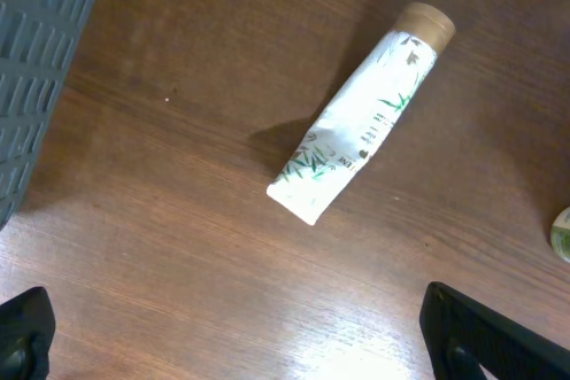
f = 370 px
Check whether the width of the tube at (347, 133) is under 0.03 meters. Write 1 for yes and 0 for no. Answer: 0
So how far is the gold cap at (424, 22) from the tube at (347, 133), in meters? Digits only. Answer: 0.109
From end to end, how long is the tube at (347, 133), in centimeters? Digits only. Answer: 20.7
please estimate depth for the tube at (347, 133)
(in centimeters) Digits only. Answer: 33.5
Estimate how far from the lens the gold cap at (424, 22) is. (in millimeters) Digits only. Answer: 304
